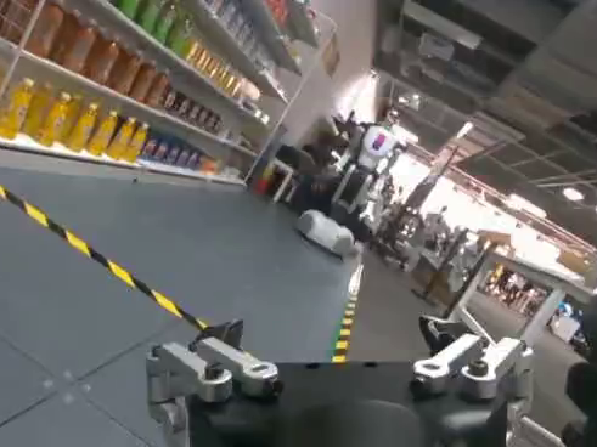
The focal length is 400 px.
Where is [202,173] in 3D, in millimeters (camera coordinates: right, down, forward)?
(-907, -477, 3818)

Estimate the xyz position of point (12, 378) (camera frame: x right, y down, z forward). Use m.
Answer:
(-0.524, 0.285, 0.737)

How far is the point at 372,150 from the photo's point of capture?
451.5cm

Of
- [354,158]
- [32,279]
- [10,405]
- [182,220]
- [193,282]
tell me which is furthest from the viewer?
[354,158]

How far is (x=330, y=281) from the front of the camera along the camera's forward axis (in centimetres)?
312.4

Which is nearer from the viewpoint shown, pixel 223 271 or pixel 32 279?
pixel 32 279

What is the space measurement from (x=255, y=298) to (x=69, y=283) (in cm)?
88.9

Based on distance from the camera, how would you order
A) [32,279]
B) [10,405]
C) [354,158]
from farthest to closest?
[354,158]
[32,279]
[10,405]

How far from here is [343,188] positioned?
4669mm

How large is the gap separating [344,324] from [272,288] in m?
0.477

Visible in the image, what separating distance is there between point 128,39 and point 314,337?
1.882 m

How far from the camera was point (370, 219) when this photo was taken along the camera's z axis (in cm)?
481.0

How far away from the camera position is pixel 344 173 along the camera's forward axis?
4671 millimetres

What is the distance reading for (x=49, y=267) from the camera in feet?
3.741

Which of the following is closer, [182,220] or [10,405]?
[10,405]

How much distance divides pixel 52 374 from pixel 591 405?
107.4 cm

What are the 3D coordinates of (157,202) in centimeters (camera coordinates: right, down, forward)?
(-85.2, -12.8, 244.1)

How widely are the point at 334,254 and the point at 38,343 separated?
367.2 cm

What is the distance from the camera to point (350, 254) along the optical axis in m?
4.730

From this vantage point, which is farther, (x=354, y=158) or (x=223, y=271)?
(x=354, y=158)

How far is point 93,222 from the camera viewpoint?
1616mm

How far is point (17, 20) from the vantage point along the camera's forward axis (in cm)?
164.2

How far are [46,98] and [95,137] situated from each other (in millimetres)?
354
